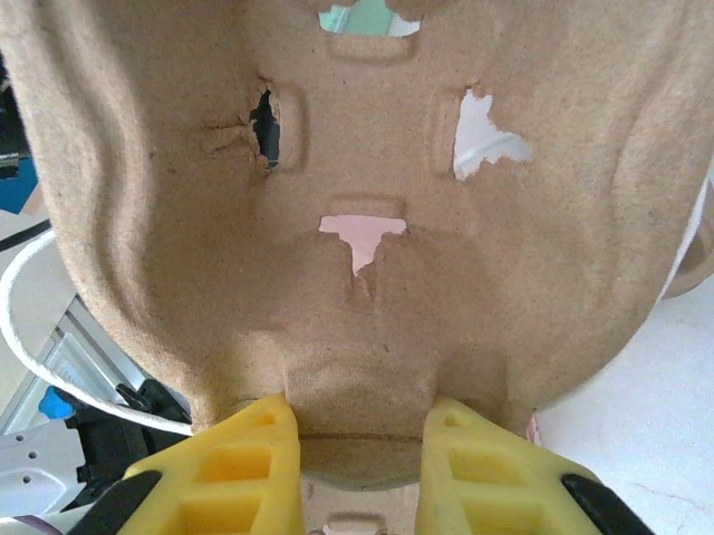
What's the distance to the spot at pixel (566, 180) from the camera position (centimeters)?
7.6 centimeters
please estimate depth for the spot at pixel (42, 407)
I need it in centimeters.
59.2 centimeters
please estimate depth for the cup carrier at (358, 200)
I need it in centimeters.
11.2 centimeters
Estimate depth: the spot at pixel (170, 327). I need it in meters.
0.082 meters
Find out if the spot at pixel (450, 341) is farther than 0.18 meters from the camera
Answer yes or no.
no
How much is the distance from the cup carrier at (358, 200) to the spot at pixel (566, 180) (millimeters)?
51 millimeters
